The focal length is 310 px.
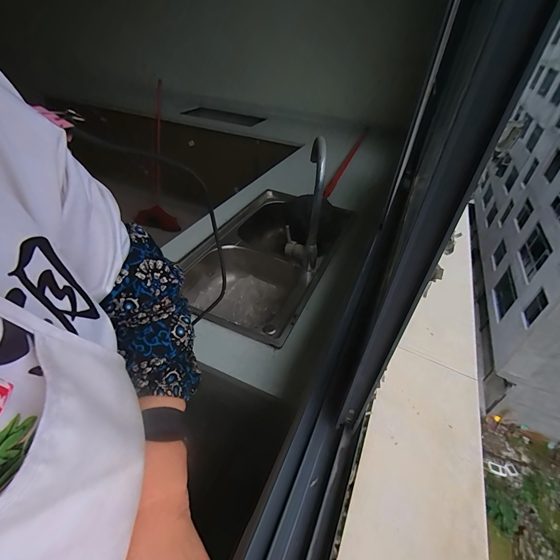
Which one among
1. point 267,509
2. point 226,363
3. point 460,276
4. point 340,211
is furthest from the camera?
point 340,211

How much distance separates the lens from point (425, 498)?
33.2 cm

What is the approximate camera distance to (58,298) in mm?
201

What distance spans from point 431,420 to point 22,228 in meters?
0.459

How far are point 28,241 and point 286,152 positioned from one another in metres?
2.098

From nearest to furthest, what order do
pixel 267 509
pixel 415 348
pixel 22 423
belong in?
pixel 22 423
pixel 267 509
pixel 415 348

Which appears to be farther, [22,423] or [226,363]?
[226,363]

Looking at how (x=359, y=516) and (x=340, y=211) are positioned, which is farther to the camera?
(x=340, y=211)

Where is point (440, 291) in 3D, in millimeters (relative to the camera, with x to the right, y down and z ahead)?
(294, 21, 574)

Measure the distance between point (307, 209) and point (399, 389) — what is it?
2.959ft

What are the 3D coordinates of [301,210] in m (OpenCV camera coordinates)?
(0.086, -0.277, 1.244)

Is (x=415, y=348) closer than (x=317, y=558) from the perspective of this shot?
No

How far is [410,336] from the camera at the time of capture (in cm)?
49.7

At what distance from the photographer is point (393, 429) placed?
0.386 m

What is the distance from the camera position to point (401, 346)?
1.582 ft

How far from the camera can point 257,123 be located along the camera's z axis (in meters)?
2.303

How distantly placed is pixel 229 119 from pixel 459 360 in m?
2.376

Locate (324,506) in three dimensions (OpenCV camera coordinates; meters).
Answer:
(0.046, 0.234, 0.323)

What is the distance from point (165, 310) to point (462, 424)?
394mm

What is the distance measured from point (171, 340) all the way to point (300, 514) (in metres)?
0.222

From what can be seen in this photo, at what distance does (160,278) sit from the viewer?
1.012ft

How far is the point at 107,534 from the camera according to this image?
0.605 ft

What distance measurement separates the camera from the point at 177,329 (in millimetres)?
321
